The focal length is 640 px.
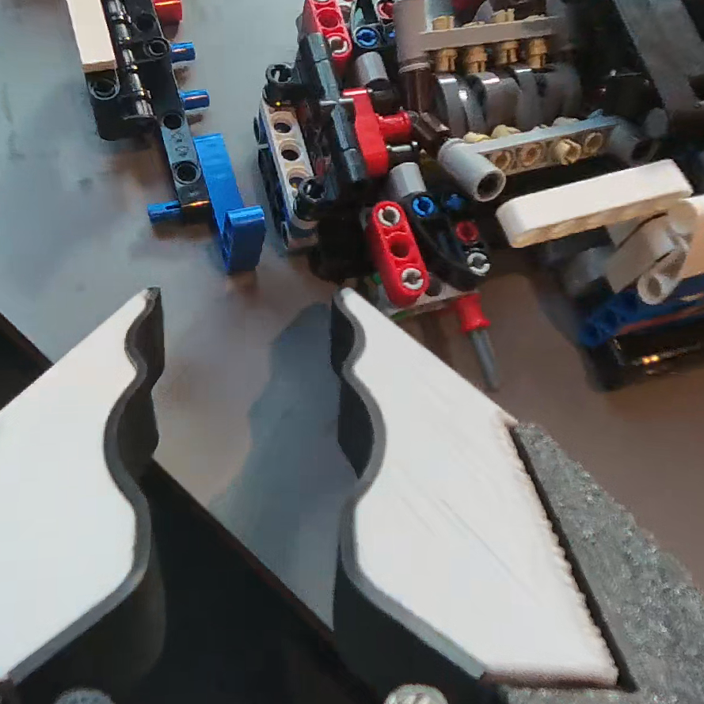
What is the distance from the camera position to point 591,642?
0.070 m

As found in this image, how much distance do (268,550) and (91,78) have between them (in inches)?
4.89

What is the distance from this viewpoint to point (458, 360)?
6.79 inches

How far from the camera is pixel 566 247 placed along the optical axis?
0.569 feet

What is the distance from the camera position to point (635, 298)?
0.161 meters

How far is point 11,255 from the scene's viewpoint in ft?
0.491

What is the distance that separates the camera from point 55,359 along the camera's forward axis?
146 mm

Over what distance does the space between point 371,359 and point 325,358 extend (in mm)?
52

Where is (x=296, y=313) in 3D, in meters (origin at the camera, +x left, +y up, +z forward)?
(0.016, 0.010, 0.165)

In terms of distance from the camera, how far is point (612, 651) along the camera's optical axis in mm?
70

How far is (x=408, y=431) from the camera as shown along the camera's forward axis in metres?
0.096

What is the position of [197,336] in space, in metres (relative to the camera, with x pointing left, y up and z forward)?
(0.040, 0.004, 0.156)

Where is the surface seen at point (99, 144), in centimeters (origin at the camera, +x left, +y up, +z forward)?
(7.0, 5.6, 16.5)

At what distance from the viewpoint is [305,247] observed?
165 mm
